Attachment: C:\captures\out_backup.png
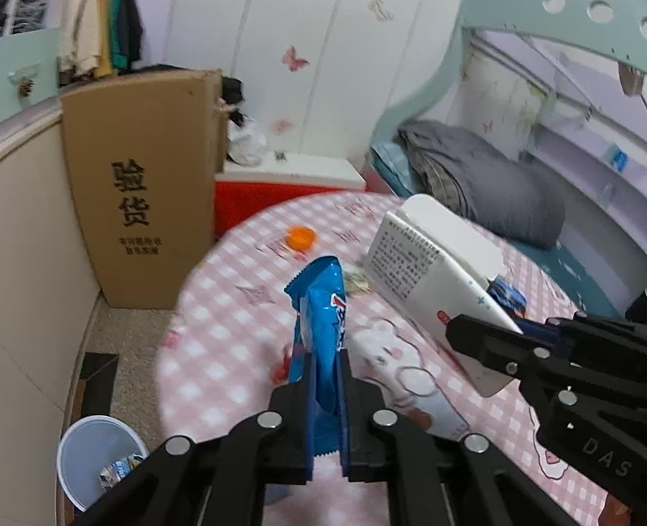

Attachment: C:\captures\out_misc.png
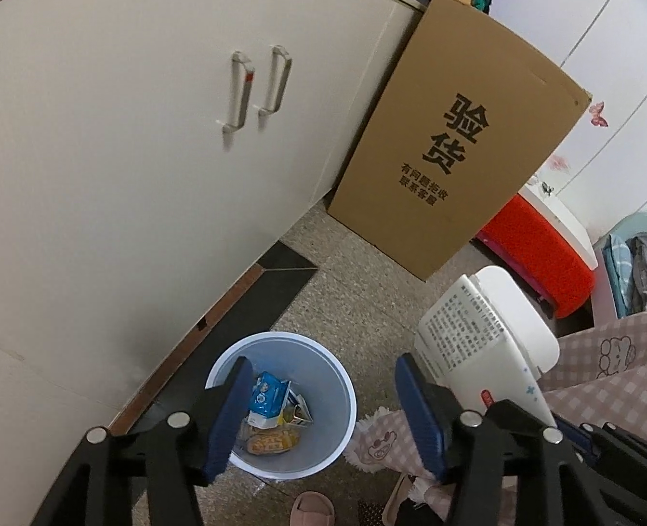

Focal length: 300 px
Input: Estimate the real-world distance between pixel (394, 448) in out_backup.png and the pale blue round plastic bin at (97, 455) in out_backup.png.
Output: approx. 33.2 inches
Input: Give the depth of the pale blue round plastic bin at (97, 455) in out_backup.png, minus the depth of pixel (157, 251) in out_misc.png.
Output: 4.8 inches
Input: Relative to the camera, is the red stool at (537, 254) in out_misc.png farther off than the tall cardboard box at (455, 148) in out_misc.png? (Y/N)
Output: Y
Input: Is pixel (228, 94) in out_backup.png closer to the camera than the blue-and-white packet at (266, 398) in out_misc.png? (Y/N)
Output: N
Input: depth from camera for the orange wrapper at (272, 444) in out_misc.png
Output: approx. 21.7 inches
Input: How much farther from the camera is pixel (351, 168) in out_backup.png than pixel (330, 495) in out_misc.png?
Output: 34.6 inches
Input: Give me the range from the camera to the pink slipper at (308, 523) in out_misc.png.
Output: approx. 18.0 inches
